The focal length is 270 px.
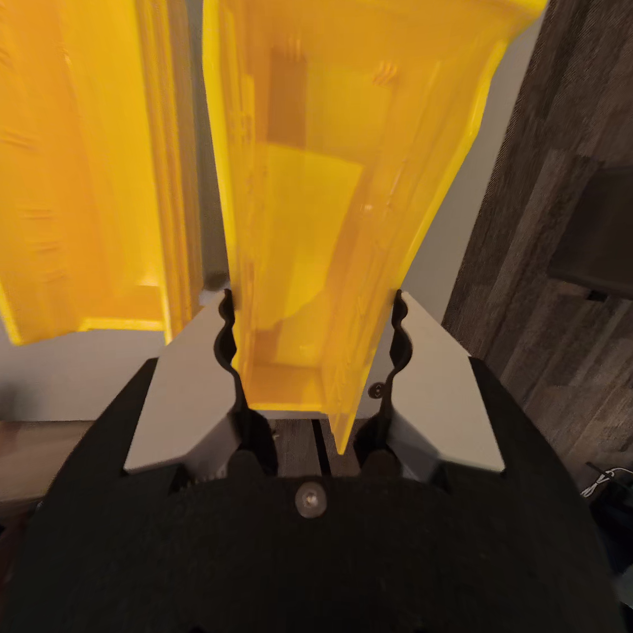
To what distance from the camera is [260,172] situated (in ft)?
0.62

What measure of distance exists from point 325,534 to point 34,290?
0.28m

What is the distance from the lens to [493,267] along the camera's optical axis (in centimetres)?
109.2

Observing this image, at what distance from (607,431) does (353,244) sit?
2.40 metres

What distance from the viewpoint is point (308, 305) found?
273 mm

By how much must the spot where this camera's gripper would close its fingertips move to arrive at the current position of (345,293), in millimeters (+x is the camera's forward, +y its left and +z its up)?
(81, -26, 5)

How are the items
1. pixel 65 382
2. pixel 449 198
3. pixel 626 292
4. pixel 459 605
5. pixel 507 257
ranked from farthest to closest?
pixel 507 257
pixel 626 292
pixel 65 382
pixel 449 198
pixel 459 605

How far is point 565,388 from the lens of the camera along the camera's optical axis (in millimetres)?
1441

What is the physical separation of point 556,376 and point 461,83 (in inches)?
70.88

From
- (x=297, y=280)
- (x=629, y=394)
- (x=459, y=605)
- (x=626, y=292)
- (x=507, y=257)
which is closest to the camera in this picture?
(x=459, y=605)

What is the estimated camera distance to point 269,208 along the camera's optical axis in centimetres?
22.3

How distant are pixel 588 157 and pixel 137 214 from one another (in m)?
1.44

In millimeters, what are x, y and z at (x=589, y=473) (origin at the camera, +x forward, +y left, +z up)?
(1812, -1864, -1070)

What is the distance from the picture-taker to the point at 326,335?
11.04 inches

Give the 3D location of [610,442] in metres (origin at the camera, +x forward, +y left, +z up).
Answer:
(1.698, -1.877, -0.806)

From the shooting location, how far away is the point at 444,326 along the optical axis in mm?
1179

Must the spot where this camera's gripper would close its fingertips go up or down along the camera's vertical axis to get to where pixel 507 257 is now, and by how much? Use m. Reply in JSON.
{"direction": "up", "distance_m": 0.224}

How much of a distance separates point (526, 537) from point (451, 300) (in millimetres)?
1211

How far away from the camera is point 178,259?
0.688ft

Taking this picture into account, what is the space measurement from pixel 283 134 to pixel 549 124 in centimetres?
120.4

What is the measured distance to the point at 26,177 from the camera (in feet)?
0.65

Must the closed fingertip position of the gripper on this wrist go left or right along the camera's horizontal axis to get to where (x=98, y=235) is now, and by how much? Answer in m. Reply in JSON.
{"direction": "left", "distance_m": 0.223}

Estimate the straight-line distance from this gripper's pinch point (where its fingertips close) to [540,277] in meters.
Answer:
1.39

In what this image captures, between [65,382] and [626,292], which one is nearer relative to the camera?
[65,382]

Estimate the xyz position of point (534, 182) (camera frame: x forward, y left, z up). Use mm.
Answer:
(977, -803, 494)

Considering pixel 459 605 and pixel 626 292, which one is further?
pixel 626 292
